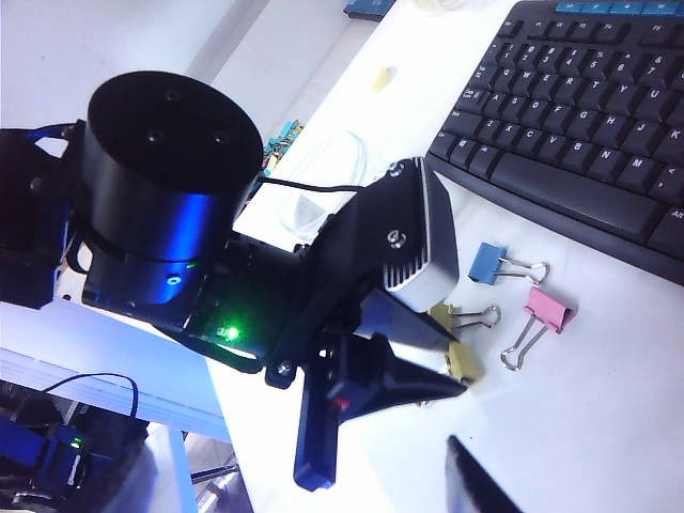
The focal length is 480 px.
**Question:** Looking at the image, is the blue clip at pixel <490, 257> situated on the gripper's left or right?
**Answer:** right

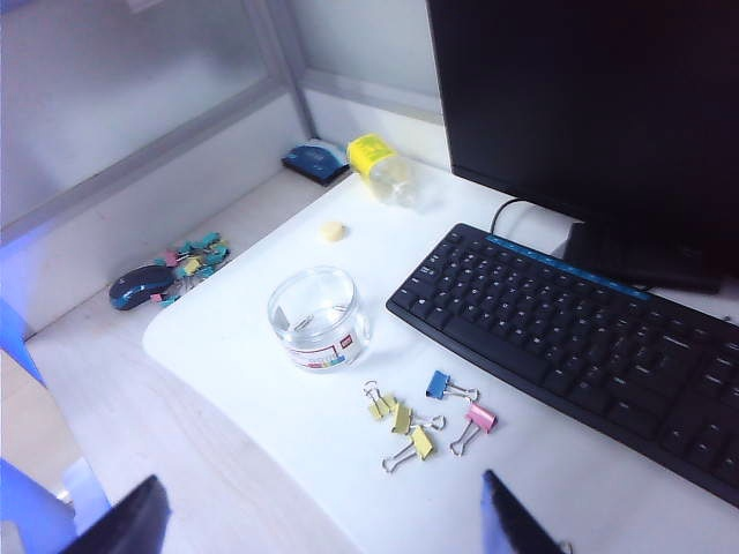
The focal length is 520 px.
**Question:** Looking at the image, is the blue clip at pixel <440, 383> situated on the gripper's left or right?
**Answer:** right

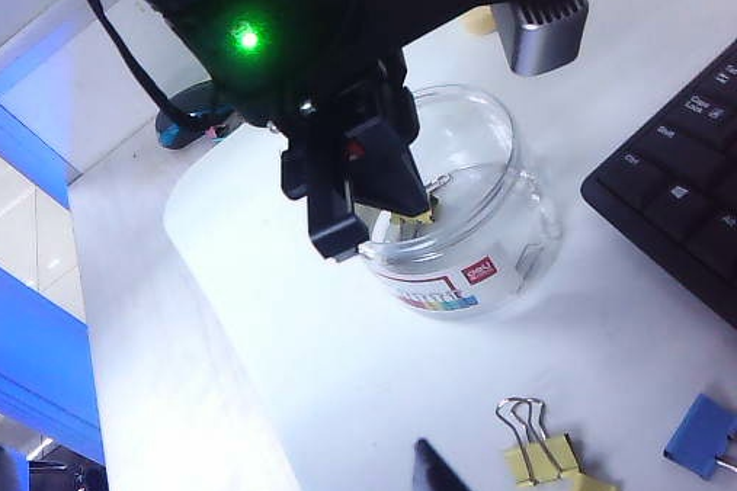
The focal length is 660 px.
**Question:** Looking at the image, is the blue clip at pixel <699, 442> situated on the gripper's left or right?
**Answer:** right

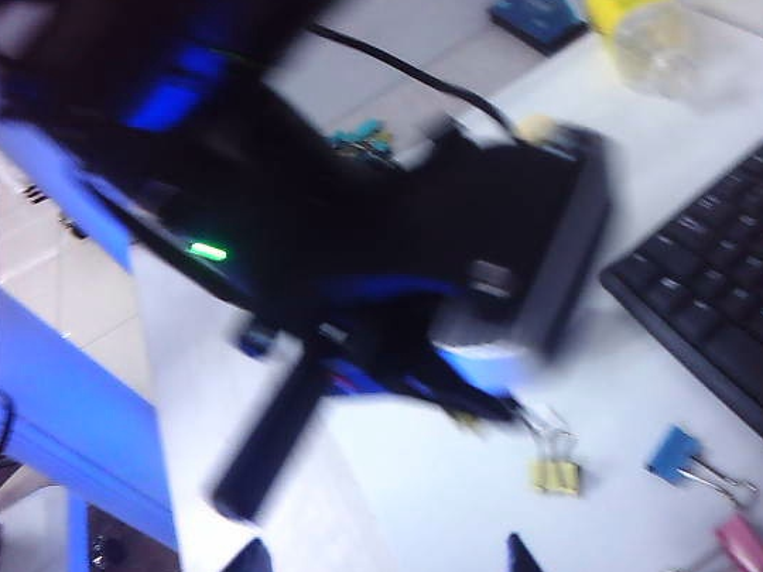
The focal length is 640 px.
**Question:** Looking at the image, is the blue clip at pixel <677, 452> situated on the gripper's left or right?
**Answer:** right

